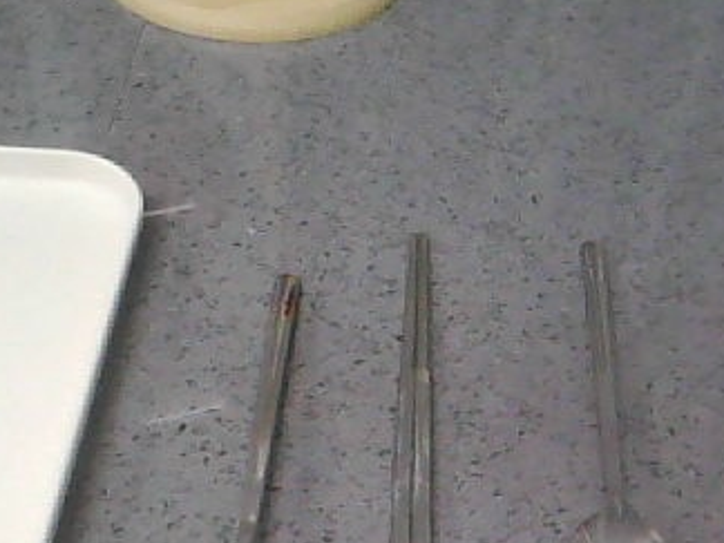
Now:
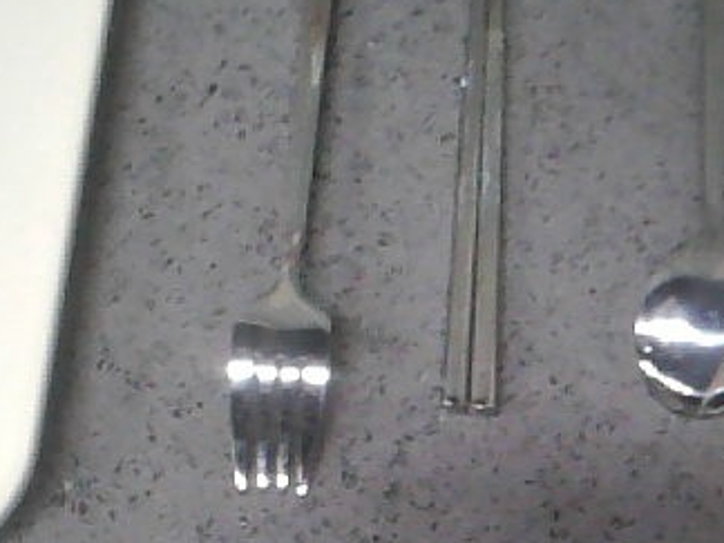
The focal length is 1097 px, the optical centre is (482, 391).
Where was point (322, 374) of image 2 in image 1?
out of view
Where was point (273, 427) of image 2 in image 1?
out of view
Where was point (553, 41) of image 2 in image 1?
[470, 377]
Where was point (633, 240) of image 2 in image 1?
[549, 525]
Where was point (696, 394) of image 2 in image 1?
out of view
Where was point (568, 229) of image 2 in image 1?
[492, 519]
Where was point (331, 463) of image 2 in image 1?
out of view
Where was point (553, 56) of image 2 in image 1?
[471, 388]
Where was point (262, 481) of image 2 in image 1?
out of view
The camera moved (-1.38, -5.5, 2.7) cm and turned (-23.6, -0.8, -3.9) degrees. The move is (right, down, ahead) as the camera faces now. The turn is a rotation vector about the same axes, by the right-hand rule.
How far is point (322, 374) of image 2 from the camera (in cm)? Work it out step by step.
In image 1: out of view, so can't triangulate
Depth by eye ≈ 27.4 cm
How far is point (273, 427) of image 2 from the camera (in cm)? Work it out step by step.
In image 1: out of view, so can't triangulate
Depth by eye ≈ 27.1 cm
